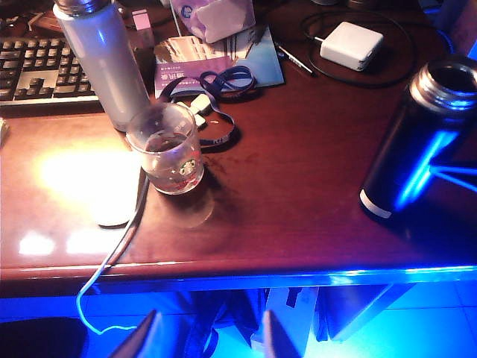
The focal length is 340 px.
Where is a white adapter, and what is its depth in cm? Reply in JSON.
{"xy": [352, 45], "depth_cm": 56.1}
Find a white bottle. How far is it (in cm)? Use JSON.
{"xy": [103, 63], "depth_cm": 40.8}
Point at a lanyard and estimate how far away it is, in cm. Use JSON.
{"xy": [220, 89], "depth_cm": 54.2}
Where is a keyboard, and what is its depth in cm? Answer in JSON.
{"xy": [37, 67], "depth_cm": 54.9}
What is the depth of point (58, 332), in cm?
61.7
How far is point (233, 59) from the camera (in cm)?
58.4
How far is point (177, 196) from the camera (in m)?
0.442
